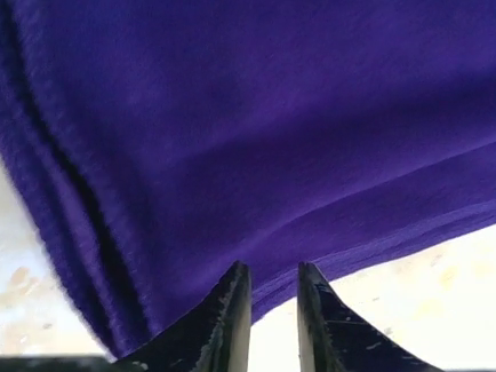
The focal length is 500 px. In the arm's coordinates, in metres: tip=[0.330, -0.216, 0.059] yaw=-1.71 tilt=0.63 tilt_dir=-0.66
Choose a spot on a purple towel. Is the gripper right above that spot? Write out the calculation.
Purple towel: pixel (273, 101)
Spot straight below the gripper: (241, 234)
Gap right in the picture ≈ 0.014 m
Gap up in the picture ≈ 0.046 m
Picture right, in the arm's axes = (cos(yaw), sin(yaw)) = (cos(-1.71), sin(-1.71)) = (-0.139, -0.990)
Picture up, in the arm's axes = (-sin(yaw), cos(yaw)) = (0.990, -0.139)
Move = gap right * picture right + gap up * picture up = 0.014 * (-0.139, -0.990) + 0.046 * (0.990, -0.139) = (0.044, -0.020) m
Target = tip + move = (0.330, -0.216) + (0.044, -0.020) = (0.374, -0.236) m
Length of the move = sqrt(0.044^2 + (-0.020)^2) = 0.048 m
Lined up (within 0.02 m)? 0.048 >= 0.02, so no
